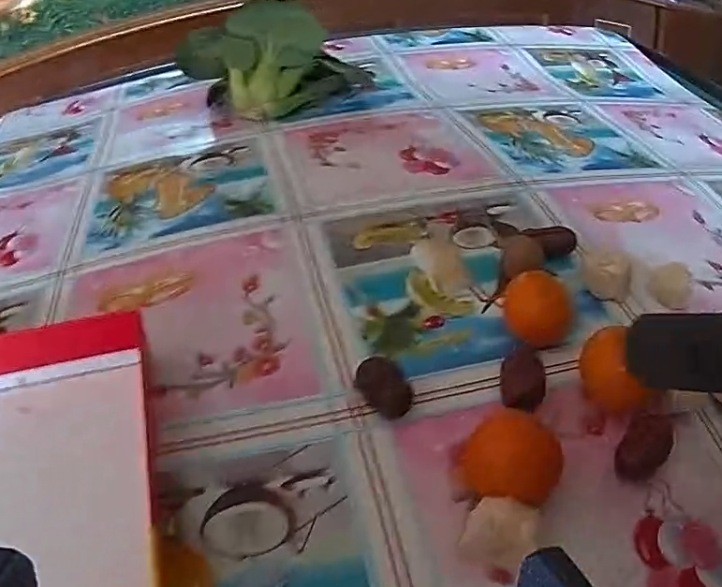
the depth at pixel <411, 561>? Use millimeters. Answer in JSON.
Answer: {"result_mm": 166}
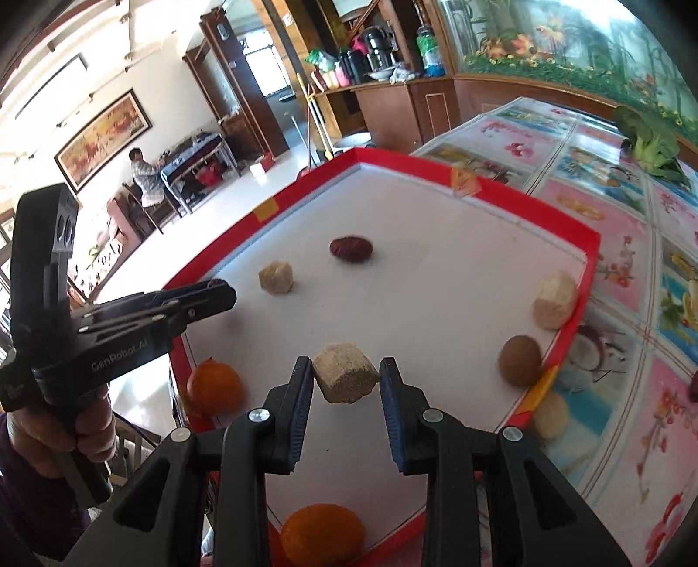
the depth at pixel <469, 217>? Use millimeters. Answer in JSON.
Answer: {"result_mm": 185}
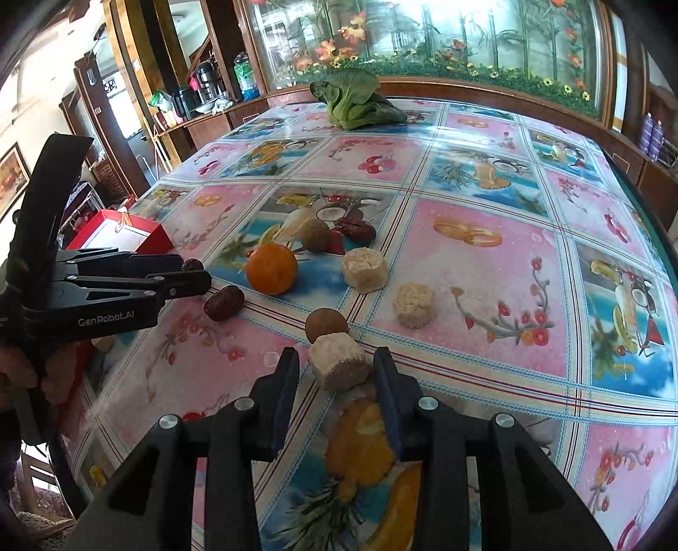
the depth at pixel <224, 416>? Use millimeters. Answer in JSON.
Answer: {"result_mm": 68}
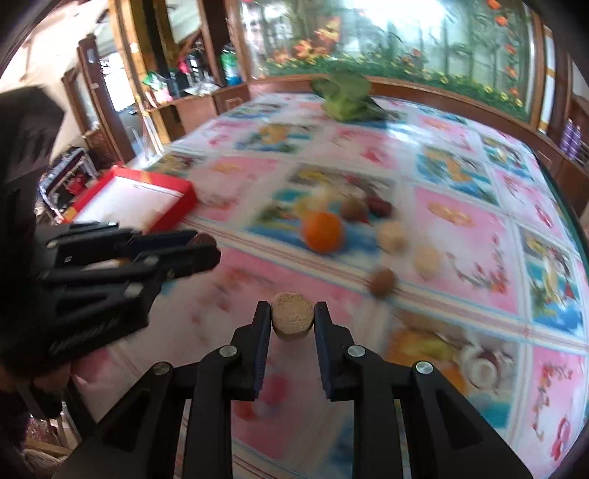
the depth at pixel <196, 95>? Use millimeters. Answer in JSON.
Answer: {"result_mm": 1131}
